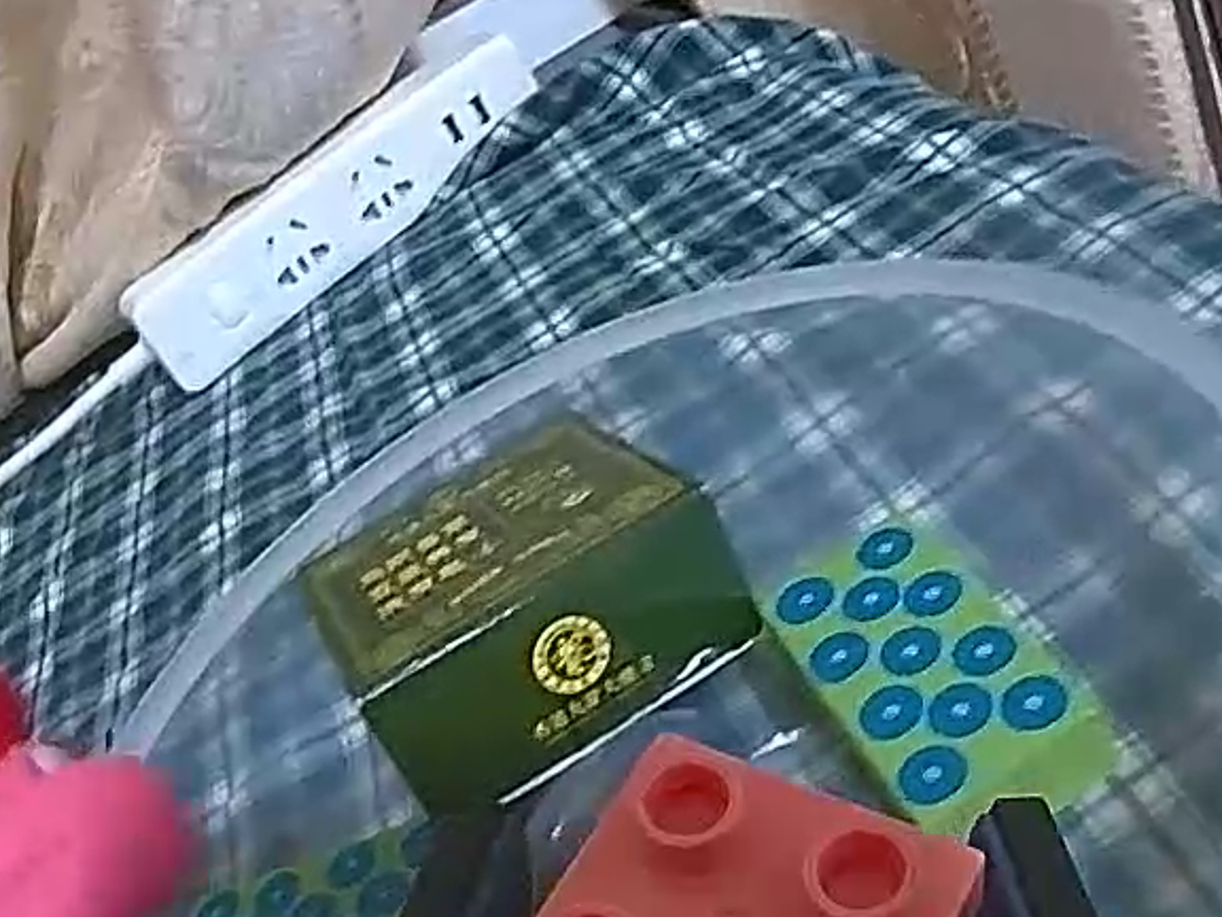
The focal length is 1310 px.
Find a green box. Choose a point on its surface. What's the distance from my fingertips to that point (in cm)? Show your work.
Where the fingertips would meet: at (772, 858), depth: about 12.9 cm
Green box: at (556, 586), depth: about 19.9 cm
Forward = object depth - fingertip depth = 19.9 - 12.9 = 7.0 cm
Right of the fingertips: about -3.2 cm
Down from the fingertips: about -2.3 cm
Straight-line distance = sqrt(forward^2 + right^2 + down^2) = sqrt(7.0^2 + (-3.2)^2 + (-2.3)^2) = 8.0 cm
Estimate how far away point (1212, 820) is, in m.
0.168
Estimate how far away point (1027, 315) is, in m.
0.223
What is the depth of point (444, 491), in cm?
24.4
